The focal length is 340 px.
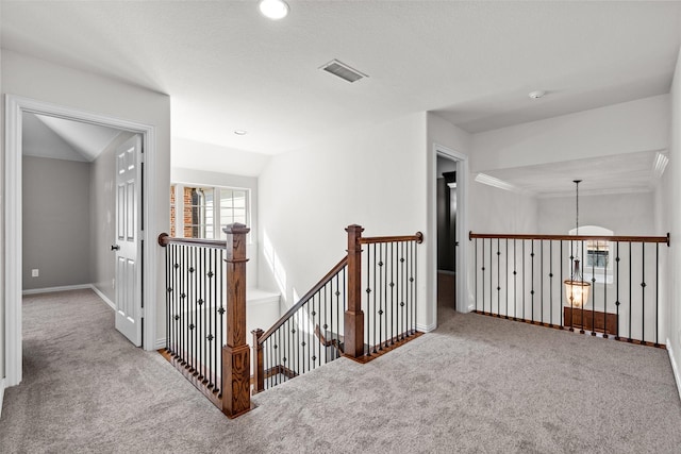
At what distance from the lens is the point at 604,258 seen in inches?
286

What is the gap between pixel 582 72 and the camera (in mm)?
2801

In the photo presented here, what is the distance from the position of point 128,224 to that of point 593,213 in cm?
832

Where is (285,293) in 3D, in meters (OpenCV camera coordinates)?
(-0.95, 1.16, 5.93)

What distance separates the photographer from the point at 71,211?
225 inches

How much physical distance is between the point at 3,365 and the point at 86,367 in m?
0.49

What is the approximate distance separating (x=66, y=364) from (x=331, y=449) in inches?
92.2

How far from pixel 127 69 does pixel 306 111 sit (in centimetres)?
169

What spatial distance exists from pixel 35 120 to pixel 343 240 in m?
4.60

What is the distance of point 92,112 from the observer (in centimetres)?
280

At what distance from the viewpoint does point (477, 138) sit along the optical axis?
4590 millimetres

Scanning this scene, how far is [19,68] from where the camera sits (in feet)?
8.14

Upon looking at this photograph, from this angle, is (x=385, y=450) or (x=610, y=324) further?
(x=610, y=324)

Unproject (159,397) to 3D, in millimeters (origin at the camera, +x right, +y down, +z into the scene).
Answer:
(-1208, 1133, 2273)

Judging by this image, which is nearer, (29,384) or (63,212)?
(29,384)

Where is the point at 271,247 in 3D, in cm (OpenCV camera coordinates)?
(-125, 37, 624)

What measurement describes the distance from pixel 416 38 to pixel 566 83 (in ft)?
5.29

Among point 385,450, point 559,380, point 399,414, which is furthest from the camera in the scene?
point 559,380

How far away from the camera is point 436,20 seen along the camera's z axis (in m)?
2.13

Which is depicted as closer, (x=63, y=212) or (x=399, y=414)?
(x=399, y=414)

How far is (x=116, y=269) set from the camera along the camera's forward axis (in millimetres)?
3705

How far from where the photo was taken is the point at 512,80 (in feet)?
9.71

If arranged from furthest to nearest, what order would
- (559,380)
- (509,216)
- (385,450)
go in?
1. (509,216)
2. (559,380)
3. (385,450)
